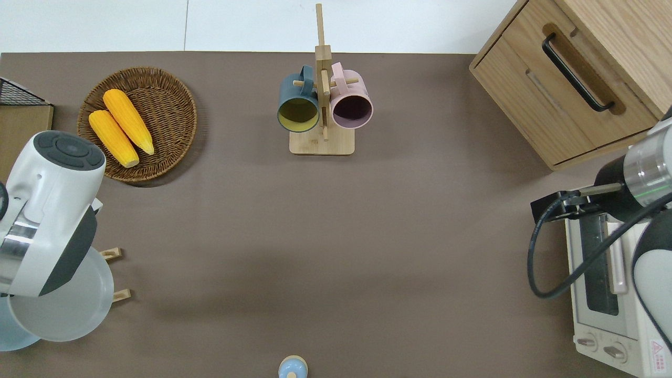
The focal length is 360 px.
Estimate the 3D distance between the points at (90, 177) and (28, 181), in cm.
5.5
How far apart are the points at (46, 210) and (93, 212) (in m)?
0.059
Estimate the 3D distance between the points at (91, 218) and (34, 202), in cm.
6.1
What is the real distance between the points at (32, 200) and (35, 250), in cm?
5.1
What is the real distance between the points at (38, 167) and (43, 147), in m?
0.022
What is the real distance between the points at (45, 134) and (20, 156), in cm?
3.2
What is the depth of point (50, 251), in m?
0.364
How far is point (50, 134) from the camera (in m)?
0.401
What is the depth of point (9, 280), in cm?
35.1
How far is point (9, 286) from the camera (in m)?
0.356
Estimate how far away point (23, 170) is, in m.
0.387
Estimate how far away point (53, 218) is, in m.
0.373
